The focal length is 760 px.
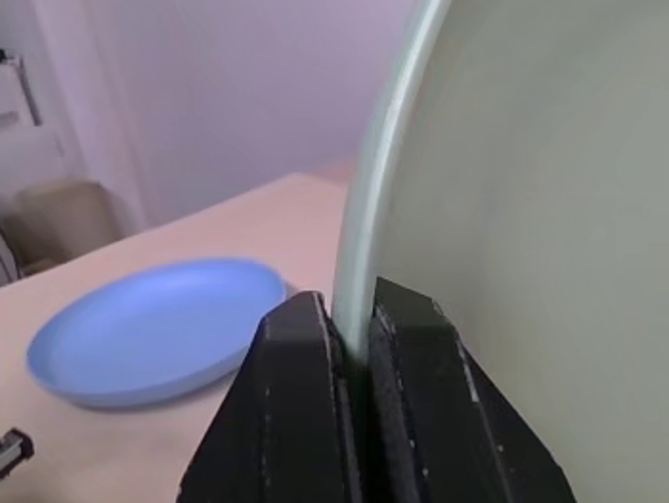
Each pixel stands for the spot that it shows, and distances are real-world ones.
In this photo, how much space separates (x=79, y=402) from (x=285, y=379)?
45.1 centimetres

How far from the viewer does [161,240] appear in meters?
0.763

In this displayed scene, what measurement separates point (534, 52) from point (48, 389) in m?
0.443

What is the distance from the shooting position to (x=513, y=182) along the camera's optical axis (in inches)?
4.75

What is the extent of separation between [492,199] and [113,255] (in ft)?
2.223

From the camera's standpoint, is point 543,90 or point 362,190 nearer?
point 362,190

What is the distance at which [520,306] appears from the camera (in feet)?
0.403

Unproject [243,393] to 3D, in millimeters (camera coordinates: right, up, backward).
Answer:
(-9, -13, -71)

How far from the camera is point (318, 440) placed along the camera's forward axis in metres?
0.066

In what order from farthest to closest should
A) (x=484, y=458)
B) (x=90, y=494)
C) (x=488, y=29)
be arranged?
(x=90, y=494)
(x=488, y=29)
(x=484, y=458)

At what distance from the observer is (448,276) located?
11.2cm

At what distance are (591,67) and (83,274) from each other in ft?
2.183

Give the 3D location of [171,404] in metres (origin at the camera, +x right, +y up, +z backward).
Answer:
(-0.106, -0.099, -0.480)

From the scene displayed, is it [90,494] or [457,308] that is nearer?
[457,308]

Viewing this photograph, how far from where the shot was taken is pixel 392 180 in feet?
0.266

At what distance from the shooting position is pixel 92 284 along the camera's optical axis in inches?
27.39

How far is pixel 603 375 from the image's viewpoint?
0.135 m

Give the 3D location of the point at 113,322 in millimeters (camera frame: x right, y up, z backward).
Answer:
(-176, -56, -586)

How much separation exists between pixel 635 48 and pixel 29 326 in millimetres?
607

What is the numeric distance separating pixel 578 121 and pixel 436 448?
7.7 cm

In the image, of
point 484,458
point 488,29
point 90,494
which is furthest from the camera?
point 90,494

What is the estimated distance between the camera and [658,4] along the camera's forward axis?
13.2cm

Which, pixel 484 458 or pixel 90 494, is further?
pixel 90 494
